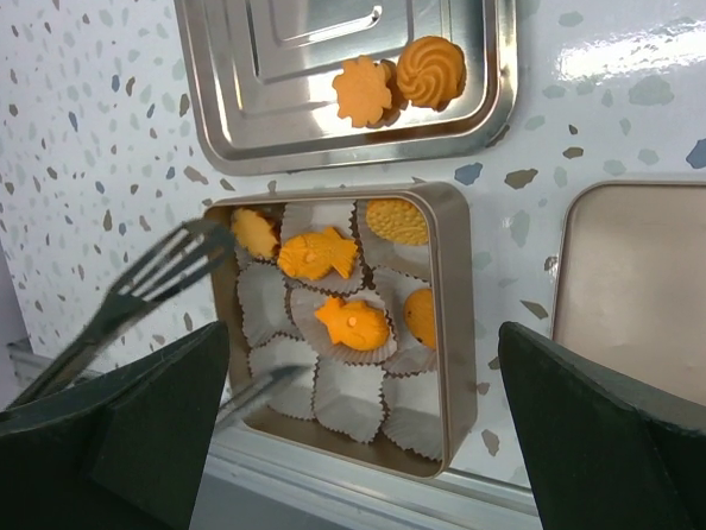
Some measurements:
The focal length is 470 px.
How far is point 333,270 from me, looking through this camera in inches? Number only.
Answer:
13.6
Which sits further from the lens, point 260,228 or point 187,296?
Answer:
point 187,296
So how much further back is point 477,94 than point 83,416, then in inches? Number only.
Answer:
7.9
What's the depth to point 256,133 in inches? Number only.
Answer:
14.7
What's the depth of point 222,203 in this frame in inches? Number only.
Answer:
13.0
